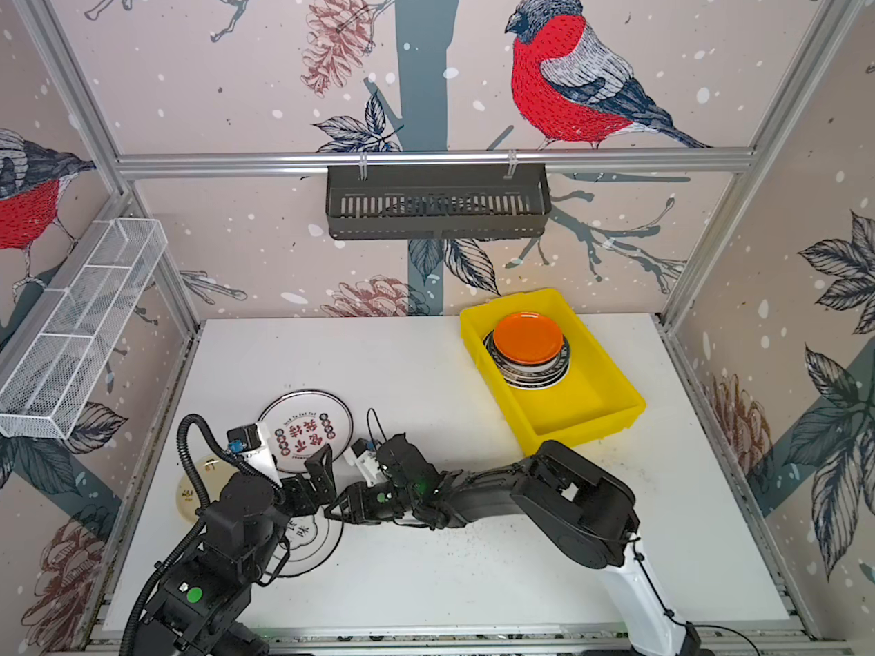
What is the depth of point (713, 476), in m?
0.978
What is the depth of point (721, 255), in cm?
110.4
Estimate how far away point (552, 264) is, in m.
1.193
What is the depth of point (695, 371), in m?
1.198
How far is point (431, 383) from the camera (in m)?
1.120
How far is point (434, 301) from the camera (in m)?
1.259
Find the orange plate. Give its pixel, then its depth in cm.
(523, 339), 112.8 cm
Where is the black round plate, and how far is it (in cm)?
(551, 371), 108.5 cm
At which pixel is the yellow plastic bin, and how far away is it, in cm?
(595, 398), 110.3 cm
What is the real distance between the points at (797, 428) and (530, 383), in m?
0.467
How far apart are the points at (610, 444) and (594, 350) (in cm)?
19.8
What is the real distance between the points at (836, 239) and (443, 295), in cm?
74.5
